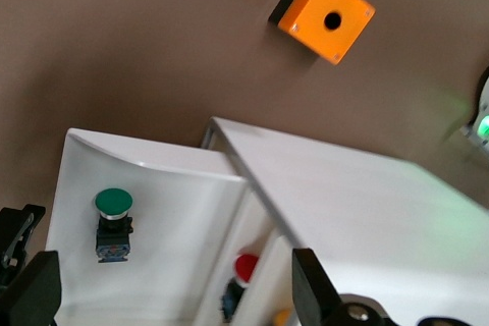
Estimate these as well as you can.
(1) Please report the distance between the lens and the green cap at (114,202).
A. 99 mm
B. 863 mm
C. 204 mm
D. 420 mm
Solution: D
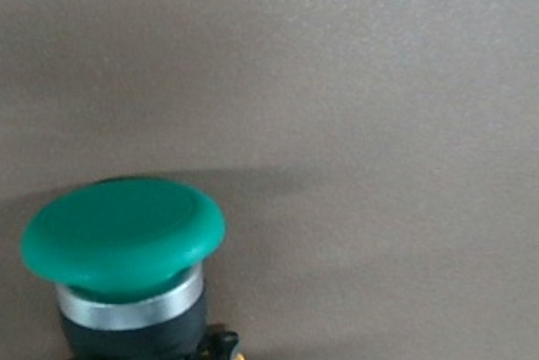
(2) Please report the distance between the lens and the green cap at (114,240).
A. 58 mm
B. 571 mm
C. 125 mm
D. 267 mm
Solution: C
